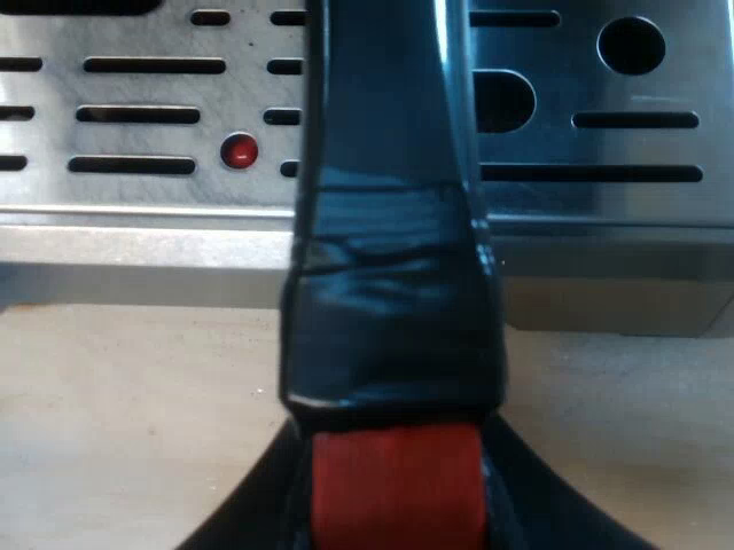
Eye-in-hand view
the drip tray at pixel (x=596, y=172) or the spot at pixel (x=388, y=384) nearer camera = spot at pixel (x=388, y=384)
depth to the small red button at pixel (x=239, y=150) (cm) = 20.5
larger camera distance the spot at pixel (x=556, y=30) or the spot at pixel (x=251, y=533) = spot at pixel (x=556, y=30)
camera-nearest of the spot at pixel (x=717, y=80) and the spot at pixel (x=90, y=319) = spot at pixel (x=717, y=80)
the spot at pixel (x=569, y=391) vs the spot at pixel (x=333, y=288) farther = spot at pixel (x=569, y=391)
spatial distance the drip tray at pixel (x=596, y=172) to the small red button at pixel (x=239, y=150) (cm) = 10.3
